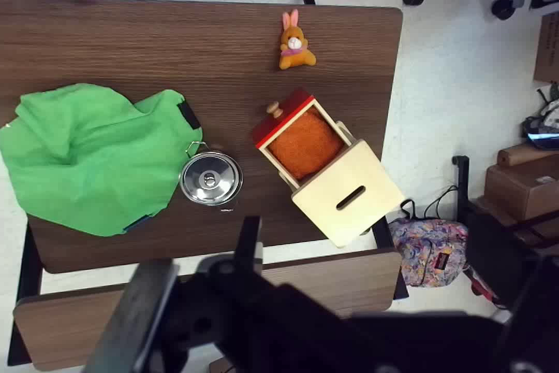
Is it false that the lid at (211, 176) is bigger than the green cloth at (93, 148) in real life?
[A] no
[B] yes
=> [B]
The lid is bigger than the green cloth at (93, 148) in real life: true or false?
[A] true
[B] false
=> [B]
